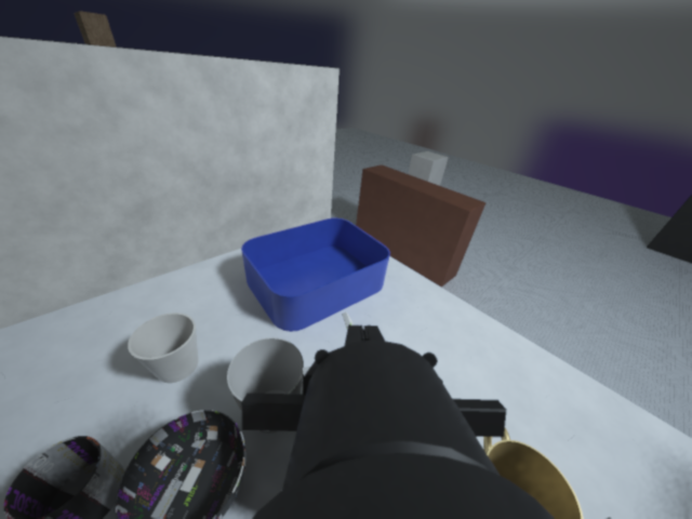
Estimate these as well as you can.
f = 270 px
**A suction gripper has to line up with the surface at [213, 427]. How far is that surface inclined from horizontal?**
72°

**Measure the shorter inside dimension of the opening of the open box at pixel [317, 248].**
8.2 inches

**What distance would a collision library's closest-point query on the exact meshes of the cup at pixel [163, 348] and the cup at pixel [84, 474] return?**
3.5 inches

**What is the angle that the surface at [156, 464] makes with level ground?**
68°

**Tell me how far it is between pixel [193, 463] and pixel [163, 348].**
7.1 inches

